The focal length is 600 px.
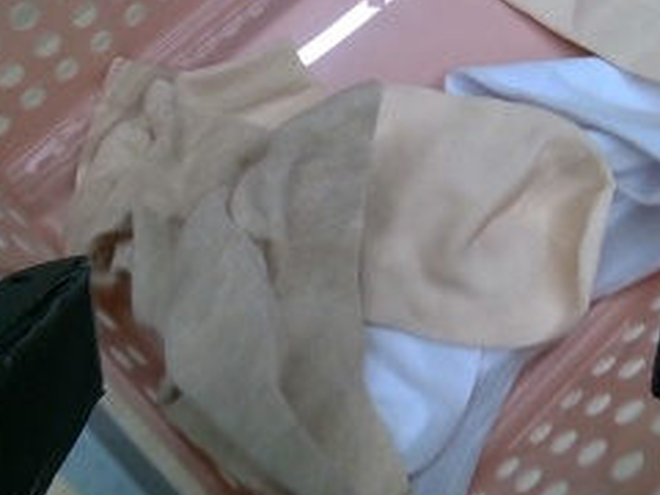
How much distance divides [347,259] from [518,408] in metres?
0.078

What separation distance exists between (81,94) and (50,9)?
41 mm

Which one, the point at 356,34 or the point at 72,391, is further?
the point at 356,34

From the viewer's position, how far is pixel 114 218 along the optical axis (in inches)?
7.62

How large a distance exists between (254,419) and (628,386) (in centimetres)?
10.5

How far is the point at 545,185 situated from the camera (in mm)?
196

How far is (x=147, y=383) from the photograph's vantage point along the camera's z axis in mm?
172

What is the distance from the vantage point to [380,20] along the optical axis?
0.759 feet

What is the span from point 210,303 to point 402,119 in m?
0.090

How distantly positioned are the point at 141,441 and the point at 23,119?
12.5cm

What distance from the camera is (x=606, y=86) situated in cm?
22.2

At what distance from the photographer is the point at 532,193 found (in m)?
0.196

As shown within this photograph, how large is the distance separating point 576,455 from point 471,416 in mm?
41

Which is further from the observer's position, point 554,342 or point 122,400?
point 554,342

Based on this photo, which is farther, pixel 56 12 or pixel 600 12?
pixel 600 12

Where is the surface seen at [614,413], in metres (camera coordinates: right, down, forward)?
(0.078, 0.046, 0.163)

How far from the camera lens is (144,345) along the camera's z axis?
0.651 feet

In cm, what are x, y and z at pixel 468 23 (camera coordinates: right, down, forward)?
(5.4, -8.7, 23.3)

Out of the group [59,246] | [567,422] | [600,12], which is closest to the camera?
[567,422]

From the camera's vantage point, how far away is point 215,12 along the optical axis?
0.739 feet

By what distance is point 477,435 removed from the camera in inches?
7.76

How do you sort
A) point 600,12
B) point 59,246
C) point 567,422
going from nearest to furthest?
point 567,422 < point 59,246 < point 600,12

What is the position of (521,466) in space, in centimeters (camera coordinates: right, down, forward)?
(5.7, 6.5, 17.8)
